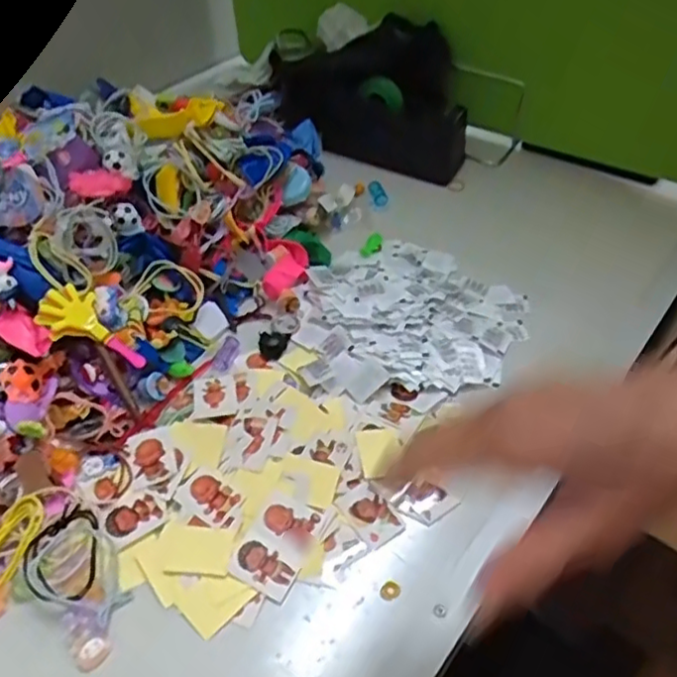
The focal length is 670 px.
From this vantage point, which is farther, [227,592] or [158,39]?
[158,39]

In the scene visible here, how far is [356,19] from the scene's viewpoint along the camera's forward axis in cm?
72.1

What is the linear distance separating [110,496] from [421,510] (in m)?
0.21

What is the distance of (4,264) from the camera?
48.7 centimetres

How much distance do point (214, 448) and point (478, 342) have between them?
22.6cm

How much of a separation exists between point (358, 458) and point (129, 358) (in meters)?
0.19

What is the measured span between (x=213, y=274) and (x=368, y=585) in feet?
0.92

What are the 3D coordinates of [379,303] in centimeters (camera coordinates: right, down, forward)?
(3.4, -2.9, 55.7)

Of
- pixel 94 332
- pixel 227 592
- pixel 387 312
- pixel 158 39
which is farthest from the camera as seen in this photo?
pixel 158 39

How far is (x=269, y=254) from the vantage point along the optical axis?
594 millimetres

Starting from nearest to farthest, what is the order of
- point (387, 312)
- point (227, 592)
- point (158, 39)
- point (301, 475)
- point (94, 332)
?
point (227, 592) → point (301, 475) → point (94, 332) → point (387, 312) → point (158, 39)

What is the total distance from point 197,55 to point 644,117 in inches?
23.18

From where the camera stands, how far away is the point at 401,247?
62.9 cm

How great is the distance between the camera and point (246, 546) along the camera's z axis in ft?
1.38

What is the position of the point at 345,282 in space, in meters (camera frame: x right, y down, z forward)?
(0.006, -0.049, 0.581)

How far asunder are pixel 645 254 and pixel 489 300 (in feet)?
1.25

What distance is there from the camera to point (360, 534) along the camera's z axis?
0.43 metres

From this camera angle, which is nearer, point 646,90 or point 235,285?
point 646,90

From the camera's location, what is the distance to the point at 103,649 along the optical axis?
14.95 inches

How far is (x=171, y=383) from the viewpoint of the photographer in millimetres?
512

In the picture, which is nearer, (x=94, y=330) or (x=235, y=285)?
(x=94, y=330)

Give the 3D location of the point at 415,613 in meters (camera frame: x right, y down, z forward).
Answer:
(0.047, 0.166, 0.402)

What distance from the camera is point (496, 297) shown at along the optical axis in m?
0.59
